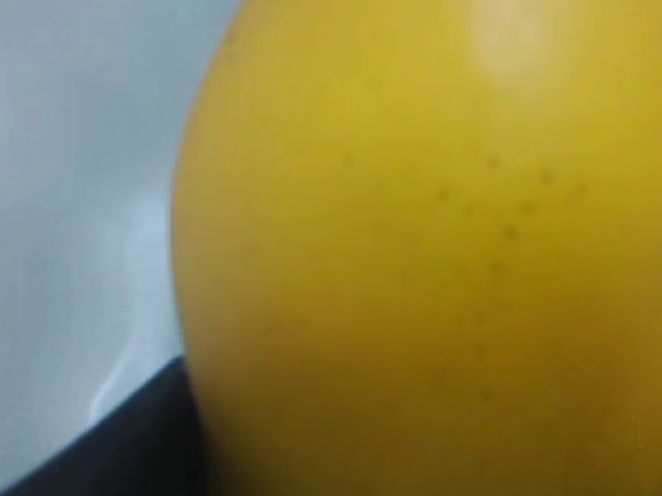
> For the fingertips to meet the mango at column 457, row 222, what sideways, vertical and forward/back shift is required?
right by 1 mm, up by 43 mm, back by 32 mm
